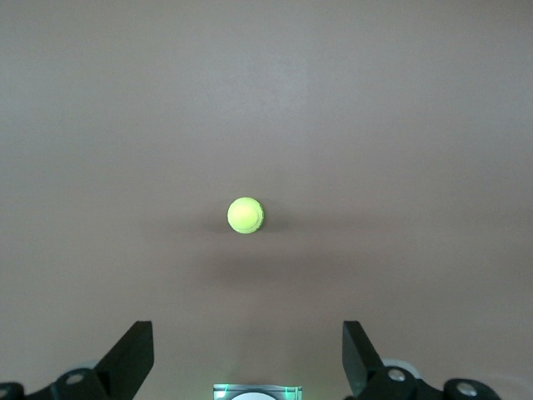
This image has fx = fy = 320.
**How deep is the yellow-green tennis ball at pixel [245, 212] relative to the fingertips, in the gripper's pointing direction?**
About 0.414 m.

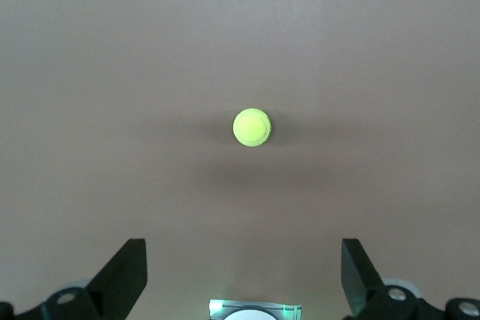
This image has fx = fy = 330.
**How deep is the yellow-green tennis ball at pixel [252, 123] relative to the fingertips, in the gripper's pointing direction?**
About 0.401 m.

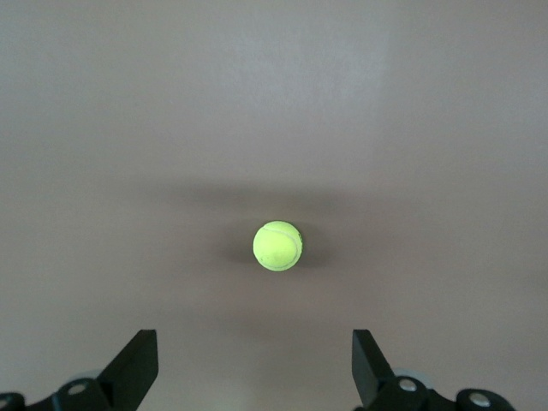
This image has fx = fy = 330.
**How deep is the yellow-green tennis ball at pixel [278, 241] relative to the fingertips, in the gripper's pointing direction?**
About 0.271 m.

